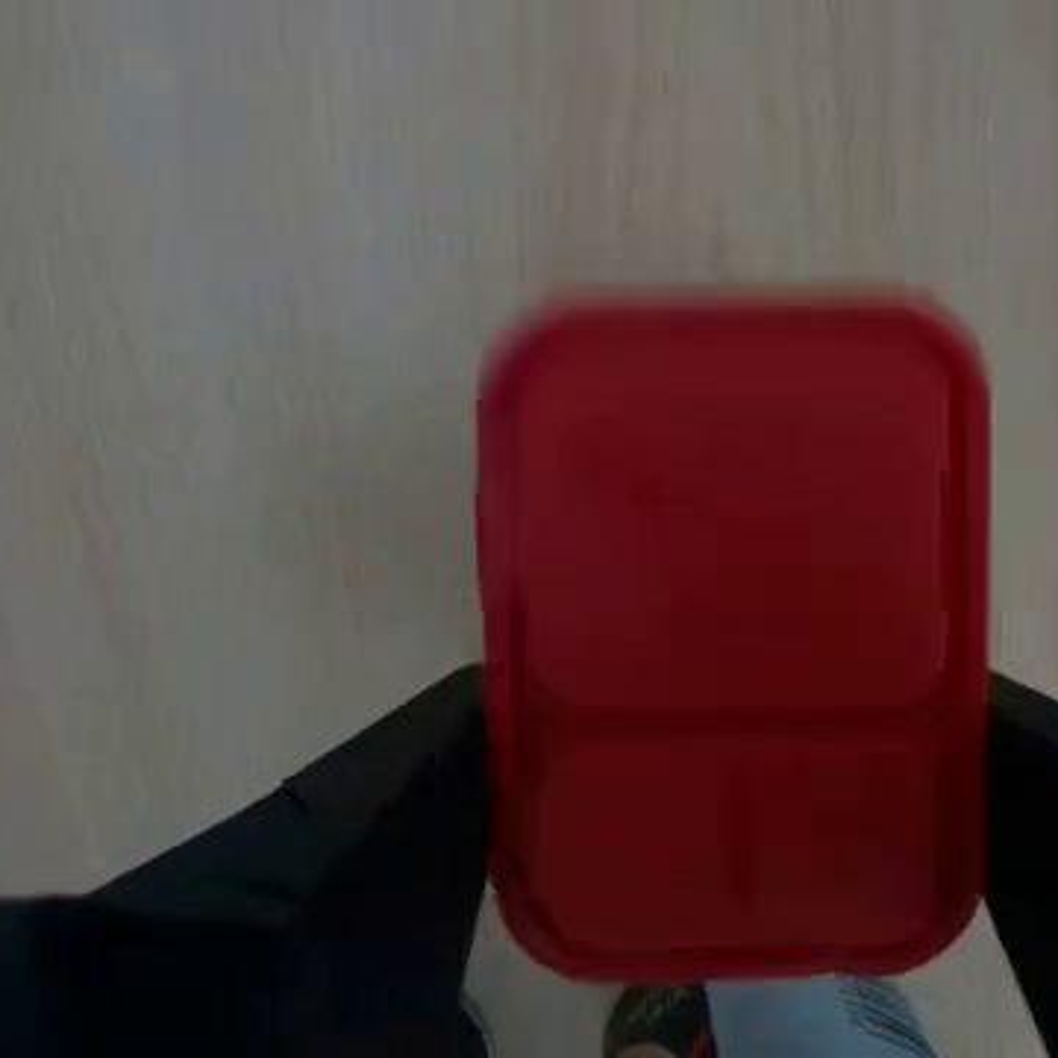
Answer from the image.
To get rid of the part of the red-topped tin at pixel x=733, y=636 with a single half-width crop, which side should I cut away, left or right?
Right
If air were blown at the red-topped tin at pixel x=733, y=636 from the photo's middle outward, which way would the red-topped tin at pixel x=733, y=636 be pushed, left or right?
Right
